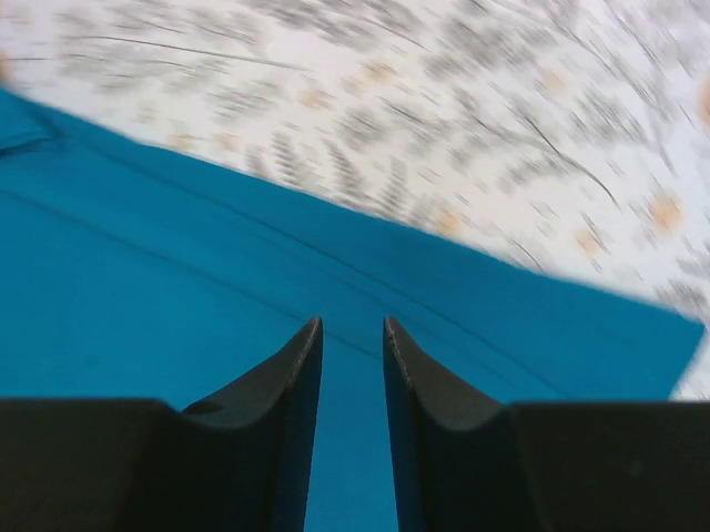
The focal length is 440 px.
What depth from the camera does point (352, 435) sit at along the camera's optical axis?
26.8 cm

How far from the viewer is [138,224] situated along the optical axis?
0.276 m

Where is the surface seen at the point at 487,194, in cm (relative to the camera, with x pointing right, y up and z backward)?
(7.5, 4.4, -24.9)

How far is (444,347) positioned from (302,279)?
3.68 inches

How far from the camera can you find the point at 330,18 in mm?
256

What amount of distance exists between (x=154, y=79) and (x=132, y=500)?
300 millimetres

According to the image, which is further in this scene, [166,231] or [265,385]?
[166,231]

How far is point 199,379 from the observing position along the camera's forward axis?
280 millimetres

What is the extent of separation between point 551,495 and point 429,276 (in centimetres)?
22.8

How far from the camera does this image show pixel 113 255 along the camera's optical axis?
282 mm

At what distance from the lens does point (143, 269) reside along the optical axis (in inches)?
11.02

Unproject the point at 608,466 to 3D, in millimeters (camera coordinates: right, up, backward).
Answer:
(18, -14, -31)

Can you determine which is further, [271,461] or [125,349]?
[125,349]

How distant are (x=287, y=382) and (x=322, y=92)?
0.702ft

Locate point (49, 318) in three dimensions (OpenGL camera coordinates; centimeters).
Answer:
(-20.8, -3.3, -29.3)

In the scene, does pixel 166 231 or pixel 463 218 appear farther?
pixel 166 231

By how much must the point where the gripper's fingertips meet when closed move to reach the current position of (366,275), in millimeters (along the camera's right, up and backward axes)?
(8, 16, -111)

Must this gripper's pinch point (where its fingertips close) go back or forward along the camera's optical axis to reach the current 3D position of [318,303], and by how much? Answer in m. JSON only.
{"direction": "forward", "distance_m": 0.116}

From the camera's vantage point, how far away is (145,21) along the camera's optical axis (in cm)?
27.3

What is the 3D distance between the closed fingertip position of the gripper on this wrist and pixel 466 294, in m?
0.123

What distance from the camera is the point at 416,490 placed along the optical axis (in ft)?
0.227

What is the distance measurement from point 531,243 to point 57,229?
30.1 centimetres

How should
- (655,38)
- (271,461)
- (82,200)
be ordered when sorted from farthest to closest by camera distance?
(82,200) > (655,38) > (271,461)

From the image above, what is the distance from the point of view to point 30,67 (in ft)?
0.939

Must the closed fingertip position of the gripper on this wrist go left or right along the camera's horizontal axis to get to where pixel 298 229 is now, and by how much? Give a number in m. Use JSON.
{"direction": "left", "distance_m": 0.032}

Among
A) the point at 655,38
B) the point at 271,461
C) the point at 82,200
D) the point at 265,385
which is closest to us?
the point at 271,461

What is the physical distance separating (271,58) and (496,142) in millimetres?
143
